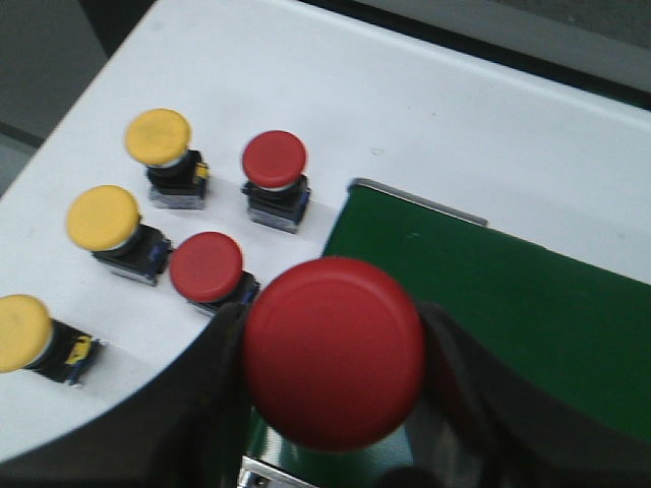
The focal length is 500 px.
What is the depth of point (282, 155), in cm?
28.5
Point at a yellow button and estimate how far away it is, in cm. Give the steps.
Location: (157, 139)
Opposite edges: (125, 137), (189, 137)
Size in pixels = 189 - 125 = 64 px
Actual size: about 3.7 cm
Distance from the camera = focal length * actual size / size in pixels = 500 * 3.7 / 64 = 28.9 cm
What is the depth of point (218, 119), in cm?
38.4
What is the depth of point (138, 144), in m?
0.287
